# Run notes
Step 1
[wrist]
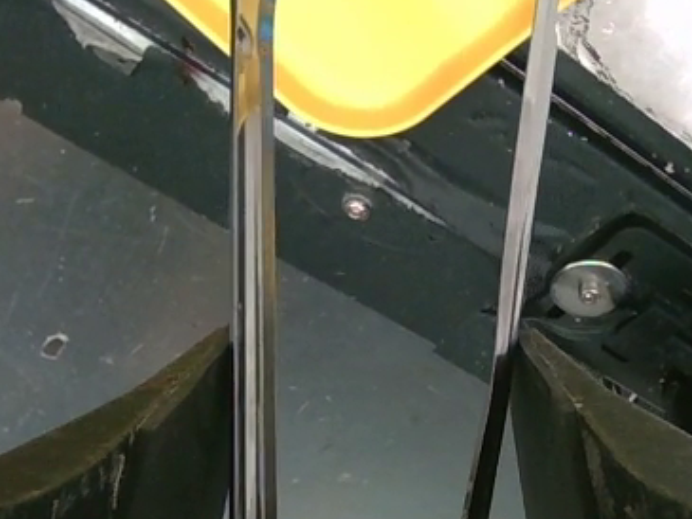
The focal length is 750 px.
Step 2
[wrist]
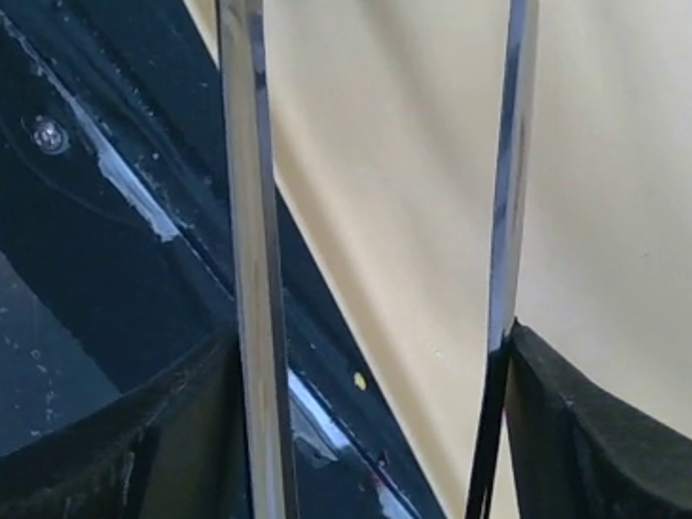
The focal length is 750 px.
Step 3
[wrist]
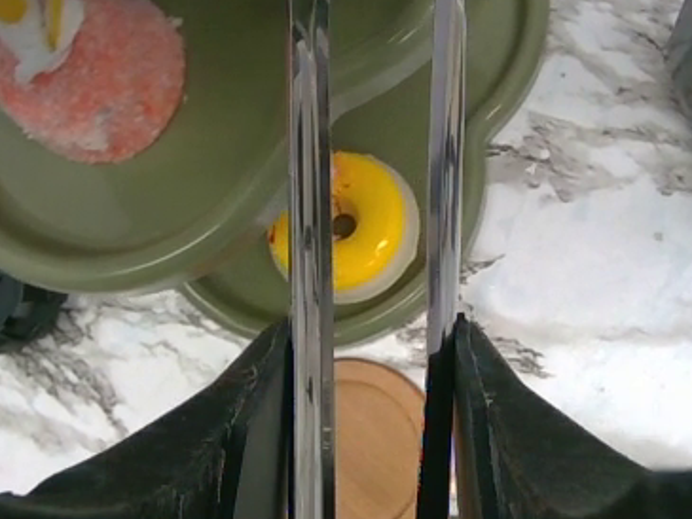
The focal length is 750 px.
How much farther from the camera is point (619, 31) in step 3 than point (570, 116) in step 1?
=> 0.095 meters
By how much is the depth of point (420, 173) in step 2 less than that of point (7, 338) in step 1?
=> 0.178 meters
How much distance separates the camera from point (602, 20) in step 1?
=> 0.227 meters
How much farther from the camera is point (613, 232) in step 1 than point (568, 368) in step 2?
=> 0.163 meters
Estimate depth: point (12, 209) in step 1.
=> 0.336 meters
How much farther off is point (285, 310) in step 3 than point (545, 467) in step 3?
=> 0.270 meters
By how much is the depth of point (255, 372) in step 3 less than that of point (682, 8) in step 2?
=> 0.073 meters
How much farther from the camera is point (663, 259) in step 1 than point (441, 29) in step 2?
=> 0.071 meters
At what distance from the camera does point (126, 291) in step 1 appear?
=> 0.357 meters
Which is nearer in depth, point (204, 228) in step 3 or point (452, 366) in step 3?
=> point (452, 366) in step 3
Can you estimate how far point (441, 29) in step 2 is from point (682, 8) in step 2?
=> 0.065 meters
